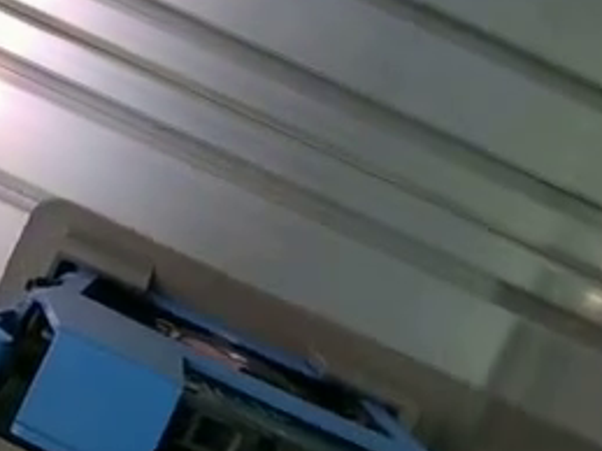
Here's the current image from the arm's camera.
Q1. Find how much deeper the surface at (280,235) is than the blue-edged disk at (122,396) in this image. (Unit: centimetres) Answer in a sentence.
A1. The depth offset of the surface at (280,235) relative to the blue-edged disk at (122,396) is 16.3 centimetres.

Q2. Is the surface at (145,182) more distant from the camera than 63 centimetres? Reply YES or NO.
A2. NO

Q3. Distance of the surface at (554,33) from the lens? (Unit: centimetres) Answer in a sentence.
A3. The camera sees the surface at (554,33) at a depth of 34.5 centimetres.

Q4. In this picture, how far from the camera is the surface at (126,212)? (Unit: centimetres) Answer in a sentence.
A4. Along the camera's viewing axis, the surface at (126,212) is 32.6 centimetres out.

